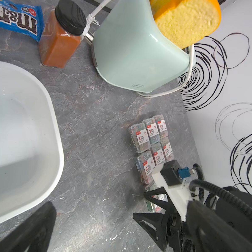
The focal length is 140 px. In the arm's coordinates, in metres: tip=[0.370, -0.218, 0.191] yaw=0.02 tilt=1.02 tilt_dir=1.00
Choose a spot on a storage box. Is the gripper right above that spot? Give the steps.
Storage box: at (58, 141)
Going straight down, the gripper lands at: (44, 190)
Gap right in the image ≈ -0.009 m (measured parallel to the ground, though from here the point appears right of the landing spot)
Gap up in the image ≈ 0.061 m
Image right, in the arm's axes = (cos(yaw), sin(yaw)) = (cos(0.02), sin(0.02)) = (1.000, 0.020)
Image up, in the arm's axes = (-sin(yaw), cos(yaw)) = (-0.020, 1.000)
Move = gap right × image right + gap up × image up = -0.009 × (1.000, 0.020) + 0.061 × (-0.020, 1.000) = (-0.010, 0.061) m
New position = tip + move = (0.370, -0.218) + (-0.010, 0.061) = (0.360, -0.157) m
Length of the move = √((-0.010)² + 0.061²) = 0.062 m
Lined up (within 0.02 m)? 0.062 ≥ 0.02, so no
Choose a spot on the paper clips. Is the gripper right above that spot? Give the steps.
Paper clips: at (152, 131)
Going straight down, the gripper lands at: (44, 190)
Gap right in the image ≈ 0.259 m
Gap up in the image ≈ 0.138 m
Image right, in the arm's axes = (cos(yaw), sin(yaw)) = (cos(0.02), sin(0.02)) = (1.000, 0.020)
Image up, in the arm's axes = (-sin(yaw), cos(yaw)) = (-0.020, 1.000)
Move = gap right × image right + gap up × image up = 0.259 × (1.000, 0.020) + 0.138 × (-0.020, 1.000) = (0.256, 0.143) m
New position = tip + move = (0.370, -0.218) + (0.256, 0.143) = (0.626, -0.075) m
Length of the move = √(0.256² + 0.143²) = 0.293 m
Lined up (within 0.02 m)? 0.293 ≥ 0.02, so no
